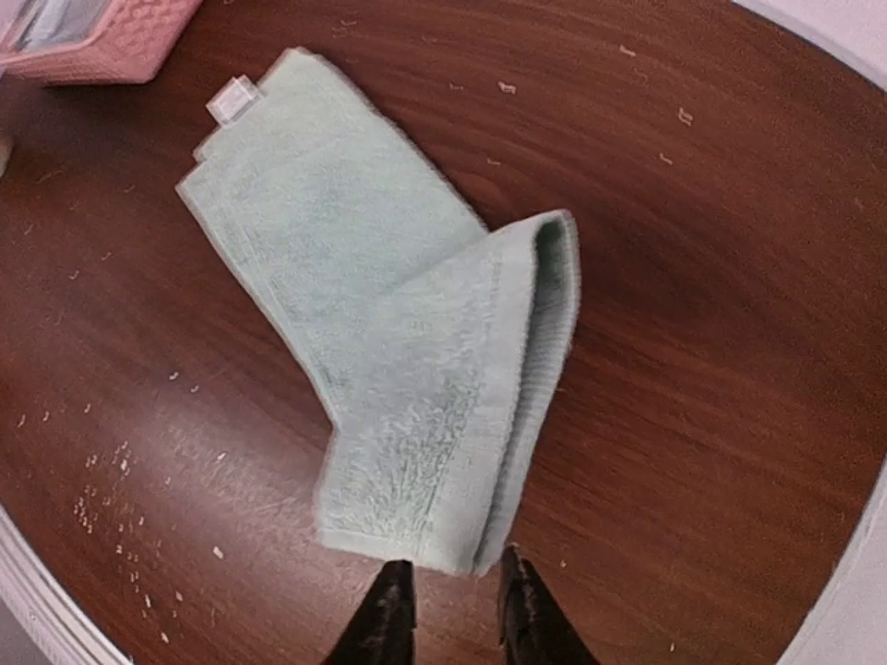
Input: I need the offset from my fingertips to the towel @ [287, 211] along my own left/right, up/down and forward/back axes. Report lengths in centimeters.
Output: 10.4 centimeters left, 4.4 centimeters up and 22.0 centimeters forward in the hand's frame.
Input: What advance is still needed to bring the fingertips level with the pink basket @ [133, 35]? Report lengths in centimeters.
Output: Something like 28.4 centimeters.
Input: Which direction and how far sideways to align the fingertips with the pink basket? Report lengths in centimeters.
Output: That's 26.4 centimeters left.
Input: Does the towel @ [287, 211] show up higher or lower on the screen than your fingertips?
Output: In the picture, the towel @ [287, 211] appears higher than the fingertips.
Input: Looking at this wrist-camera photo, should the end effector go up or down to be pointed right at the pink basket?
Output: The gripper should go up.
